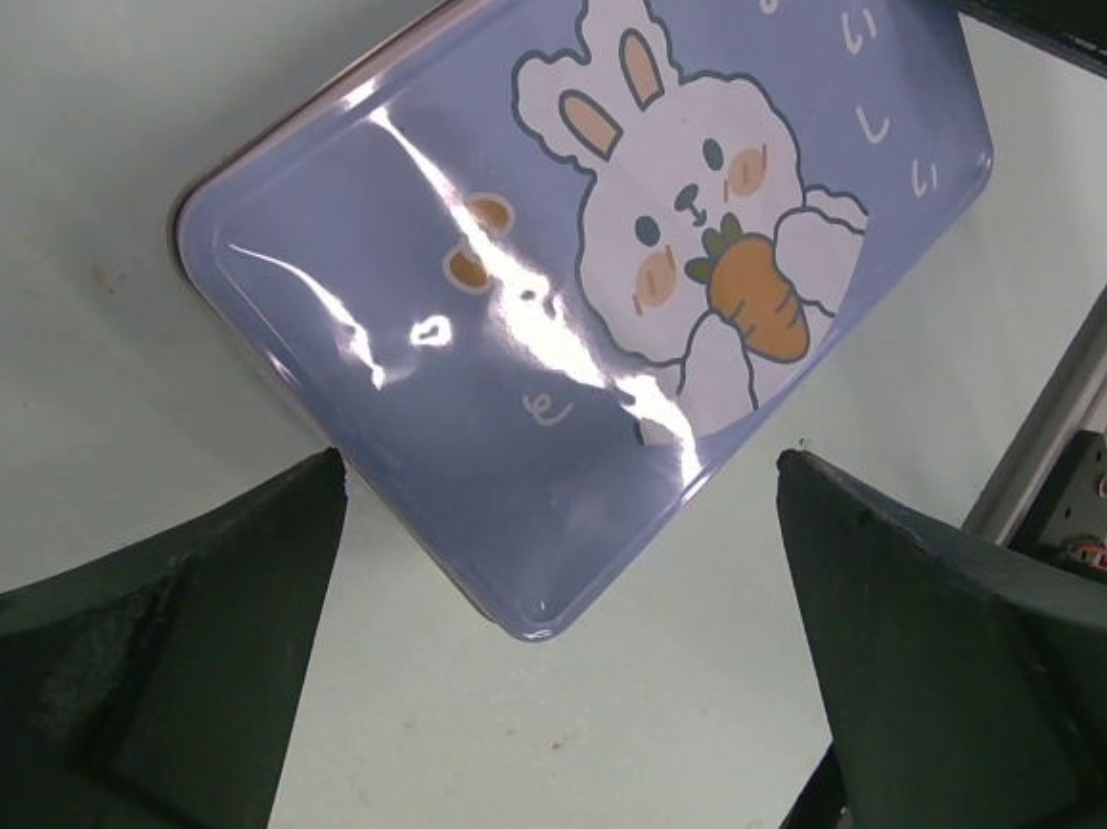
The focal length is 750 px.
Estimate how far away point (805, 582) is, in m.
0.13
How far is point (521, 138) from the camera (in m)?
0.14
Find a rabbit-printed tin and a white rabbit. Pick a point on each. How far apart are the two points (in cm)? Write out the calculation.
Rabbit-printed tin: pixel (544, 253), depth ~ 14.8 cm
White rabbit: pixel (688, 157), depth ~ 16.1 cm
Offset across the image ~ 3.8 cm
Depth offset = 16.1 - 14.8 = 1.3 cm
Distance = sqrt(offset across the image**2 + depth offset**2) = sqrt(3.8**2 + 1.3**2) = 4.0 cm
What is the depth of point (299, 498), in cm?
12.5
